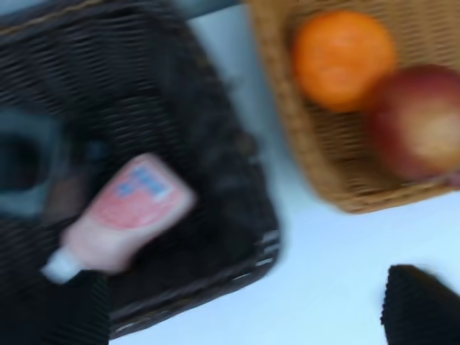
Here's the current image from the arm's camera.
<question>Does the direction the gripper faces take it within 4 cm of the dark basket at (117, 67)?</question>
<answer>No.</answer>
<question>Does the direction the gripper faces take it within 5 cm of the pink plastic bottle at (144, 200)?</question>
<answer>No.</answer>
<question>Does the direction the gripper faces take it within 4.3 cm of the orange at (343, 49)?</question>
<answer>No.</answer>
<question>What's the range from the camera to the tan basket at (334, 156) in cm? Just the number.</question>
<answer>35.7</answer>
